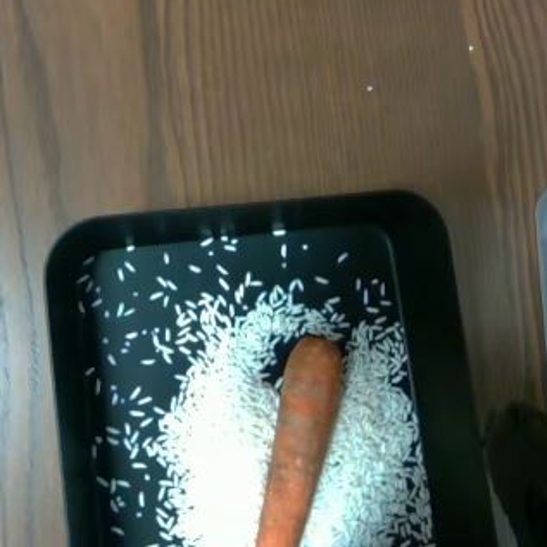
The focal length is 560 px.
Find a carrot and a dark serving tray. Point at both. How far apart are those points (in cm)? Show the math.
Carrot: pixel (314, 364), depth: about 26.4 cm
Dark serving tray: pixel (383, 226), depth: about 29.9 cm
Offset across the image: about 7.8 cm
Depth offset = 29.9 - 26.4 = 3.5 cm
Distance = sqrt(offset across the image^2 + depth offset^2) = sqrt(7.8^2 + 3.5^2) = 8.5 cm
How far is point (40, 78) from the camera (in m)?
0.28
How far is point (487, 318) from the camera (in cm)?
31.1
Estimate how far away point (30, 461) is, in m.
0.26
